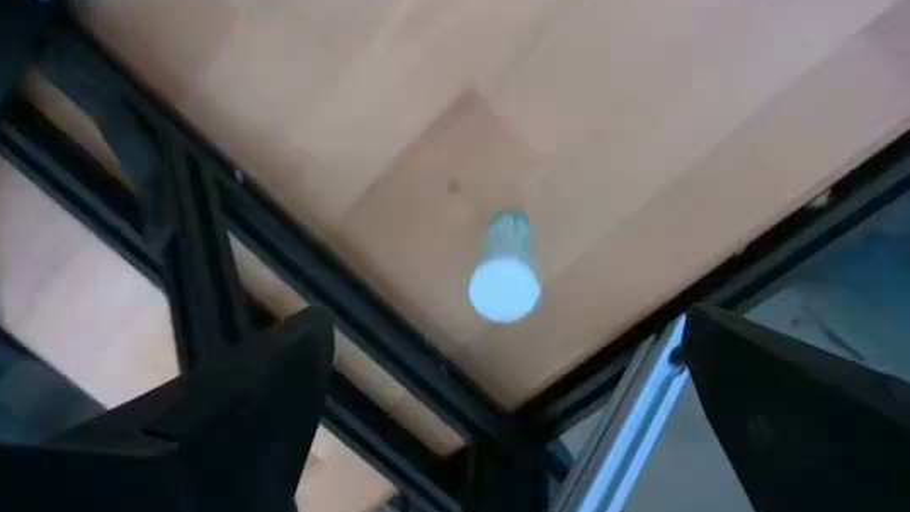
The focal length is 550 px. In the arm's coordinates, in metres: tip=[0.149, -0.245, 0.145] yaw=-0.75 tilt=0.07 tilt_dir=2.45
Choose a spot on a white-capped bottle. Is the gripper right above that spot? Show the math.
White-capped bottle: at (502, 273)
Going straight down, the gripper lands at: (500, 162)
Error right in the image ≈ 0.001 m
Error up in the image ≈ -0.029 m
Image right, in the arm's axes = (cos(yaw), sin(yaw)) = (cos(-0.75), sin(-0.75)) = (0.732, -0.682)
Image up, in the arm's axes = (-sin(yaw), cos(yaw)) = (0.682, 0.732)
Move = error right · image right + error up · image up = 0.001 · (0.732, -0.682) + (-0.029) · (0.682, 0.732) = (-0.019, -0.022) m
Goal = tip + move = (0.149, -0.245) + (-0.019, -0.022) = (0.130, -0.267) m
Length of the move = √((-0.019)² + (-0.022)²) = 0.029 m
Lined up (within 0.02 m)? 0.029 ≥ 0.02, so no
